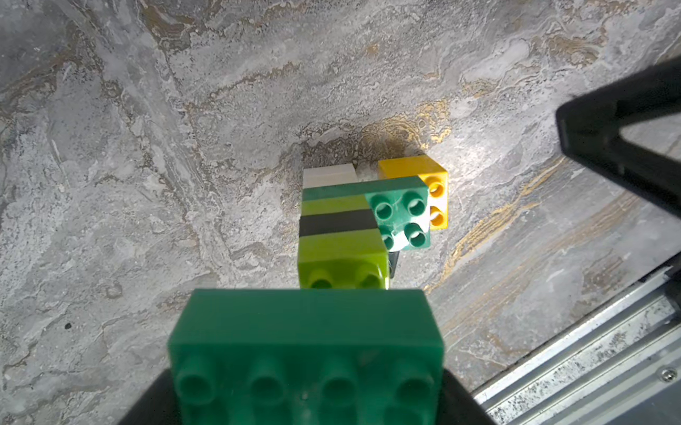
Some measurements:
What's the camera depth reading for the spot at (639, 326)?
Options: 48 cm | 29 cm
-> 29 cm
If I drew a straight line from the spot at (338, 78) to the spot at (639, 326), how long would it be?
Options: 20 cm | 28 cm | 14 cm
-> 28 cm
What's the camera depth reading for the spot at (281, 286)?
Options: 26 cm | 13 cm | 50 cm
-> 26 cm
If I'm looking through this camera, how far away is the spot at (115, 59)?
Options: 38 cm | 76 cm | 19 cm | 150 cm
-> 19 cm
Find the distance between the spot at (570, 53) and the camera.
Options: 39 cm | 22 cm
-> 22 cm
